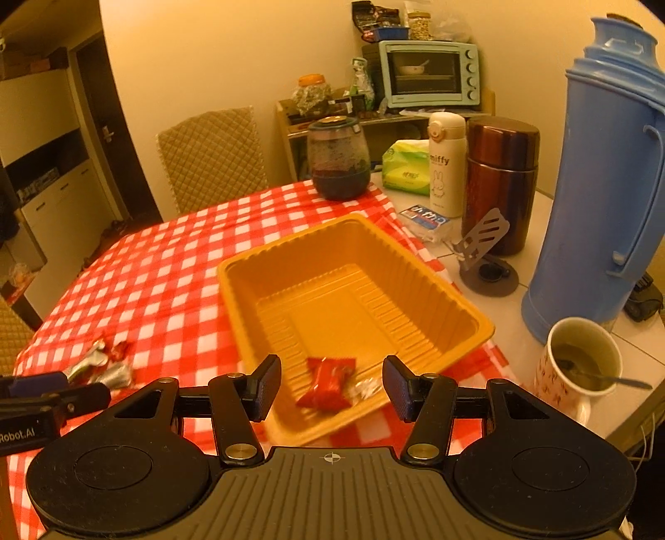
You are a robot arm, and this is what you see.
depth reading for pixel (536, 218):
490 mm
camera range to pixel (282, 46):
1067 mm
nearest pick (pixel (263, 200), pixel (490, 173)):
pixel (490, 173)
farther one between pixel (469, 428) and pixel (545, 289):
pixel (545, 289)
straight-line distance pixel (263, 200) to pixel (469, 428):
622 mm
